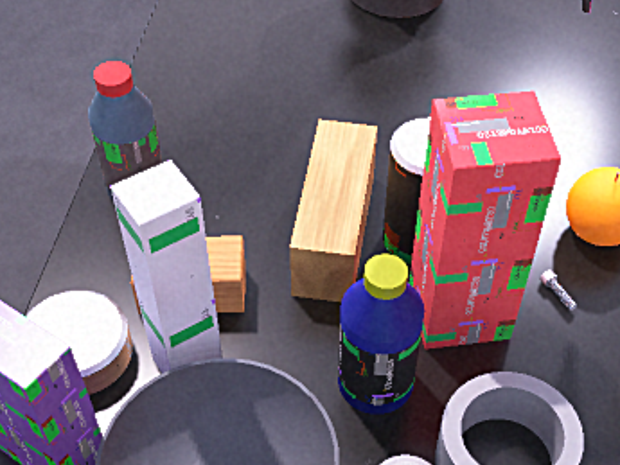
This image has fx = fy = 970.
Input: Is the can at (88, 334) at less than 40cm from the camera? Answer yes or no.
Output: No.
Input: How far does the camera sit from the block at (333, 210)?
Output: About 80.7cm.
Input: How much deeper does pixel (220, 207) sit in the image than pixel (123, 447)?
Output: About 19.9cm.
Input: Is pixel (552, 390) more distant from the camera than 100cm? Answer yes or no.
Output: No.
Input: depth from camera for pixel (250, 415)
Output: About 73.6cm.
Input: Now find how far pixel (123, 447) is from the block at (333, 210).
Output: About 25.6cm.
Input: What's the camera depth reading for pixel (460, 446)?
Output: About 68.4cm.
